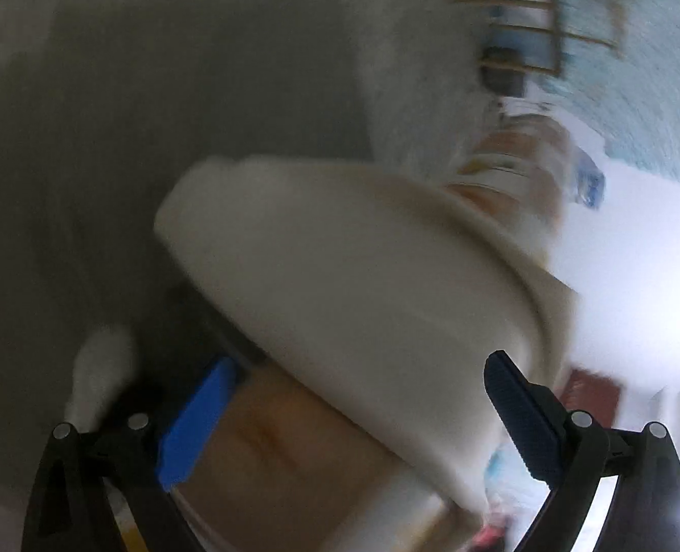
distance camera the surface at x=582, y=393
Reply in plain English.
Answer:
Roughly 234 cm from the viewpoint.
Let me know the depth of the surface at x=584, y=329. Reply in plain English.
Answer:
That's 220 cm.
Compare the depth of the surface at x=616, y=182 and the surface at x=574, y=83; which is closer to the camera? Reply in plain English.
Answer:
Looks like the surface at x=574, y=83.
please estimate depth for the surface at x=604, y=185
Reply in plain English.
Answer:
About 132 cm from the camera.
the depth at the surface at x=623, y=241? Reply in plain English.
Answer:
About 150 cm.
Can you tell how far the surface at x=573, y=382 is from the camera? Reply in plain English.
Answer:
It's about 247 cm away.
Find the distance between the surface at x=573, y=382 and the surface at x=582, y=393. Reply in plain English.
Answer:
It comes to 18 cm.
